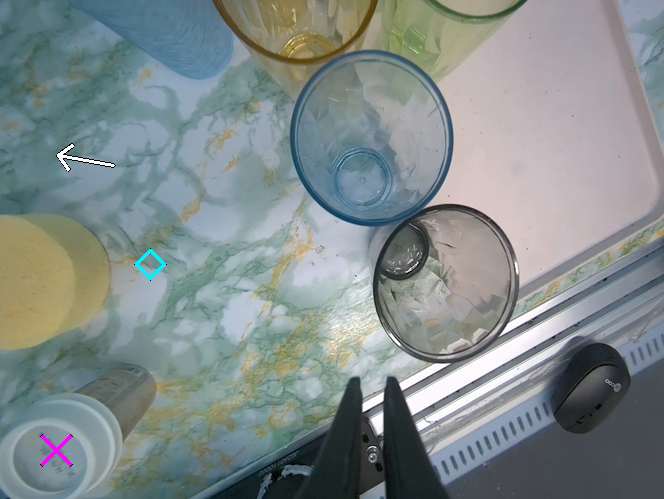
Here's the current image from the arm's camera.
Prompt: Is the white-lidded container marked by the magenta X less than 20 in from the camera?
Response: yep

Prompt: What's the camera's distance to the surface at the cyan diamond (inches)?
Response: around 11.7 in

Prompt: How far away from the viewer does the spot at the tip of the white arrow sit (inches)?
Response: around 11.2 in

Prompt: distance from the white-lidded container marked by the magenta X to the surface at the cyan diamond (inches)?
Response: around 5.3 in

